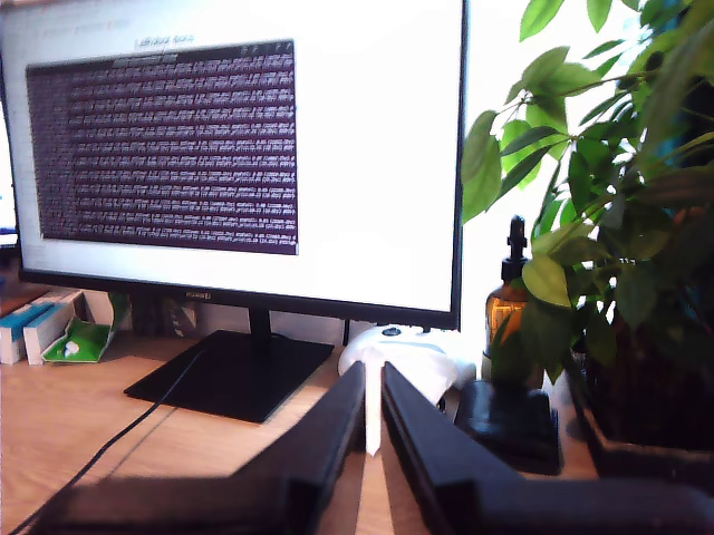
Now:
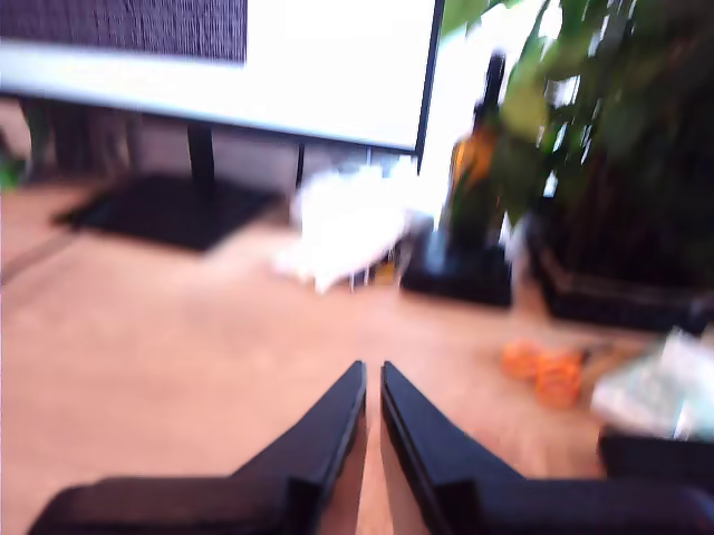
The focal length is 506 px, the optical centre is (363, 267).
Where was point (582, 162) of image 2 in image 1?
[610, 323]
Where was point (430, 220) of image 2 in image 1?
[472, 368]
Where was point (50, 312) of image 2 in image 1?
hidden
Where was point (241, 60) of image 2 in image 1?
[294, 252]
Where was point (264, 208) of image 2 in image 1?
[316, 365]
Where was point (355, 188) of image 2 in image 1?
[399, 347]
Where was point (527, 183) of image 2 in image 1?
[558, 342]
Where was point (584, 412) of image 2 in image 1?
out of view
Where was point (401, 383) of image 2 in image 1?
on the gripper
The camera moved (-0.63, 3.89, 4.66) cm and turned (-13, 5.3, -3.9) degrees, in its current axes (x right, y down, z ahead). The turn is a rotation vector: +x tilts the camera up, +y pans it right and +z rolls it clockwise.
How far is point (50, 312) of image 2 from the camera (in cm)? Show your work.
In image 1: hidden, so can't triangulate
Depth ≈ 38.6 cm
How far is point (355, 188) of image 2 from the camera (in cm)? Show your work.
In image 1: (399, 347)
Lens distortion: small
Without the rotation = (399, 347) rotated by (13, -5.3, 3.9) degrees = (350, 232)
Disparity in y = 232 - 188 = 44 px
Pixels from centre = 232 - 267 = -35 px
Depth = (focal length * move down - pixels from centre * move ahead) / disparity = (506 * 3.89 - (-35) * 4.66) / 44 = (1968.34 - (-163.1)) / 44 = 2131.44 / 44 = 48.4 cm
